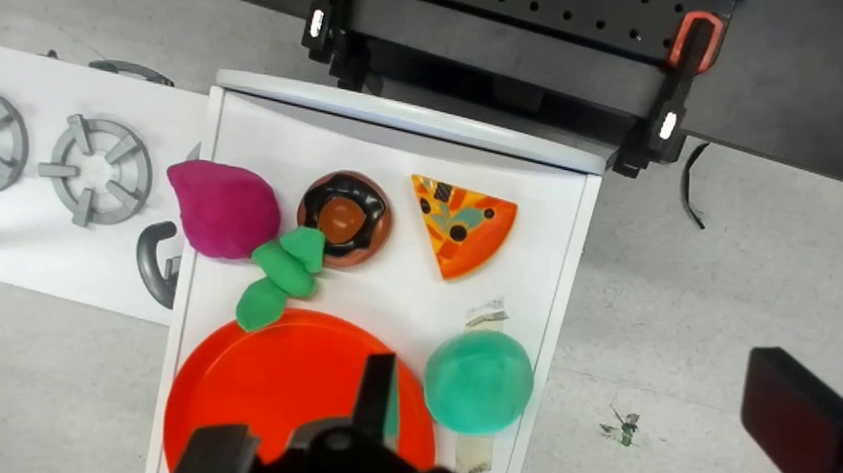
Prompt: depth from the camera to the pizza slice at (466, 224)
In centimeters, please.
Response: 39.7cm.

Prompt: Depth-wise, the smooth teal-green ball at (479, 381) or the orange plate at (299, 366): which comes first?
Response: The smooth teal-green ball.

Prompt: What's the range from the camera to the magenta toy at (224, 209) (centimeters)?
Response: 38.1cm.

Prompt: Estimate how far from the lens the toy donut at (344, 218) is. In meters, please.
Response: 0.394m.

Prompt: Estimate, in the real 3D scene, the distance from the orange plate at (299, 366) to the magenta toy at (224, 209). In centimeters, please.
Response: 11.6cm.

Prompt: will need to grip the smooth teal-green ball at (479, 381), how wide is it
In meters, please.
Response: 0.066m.

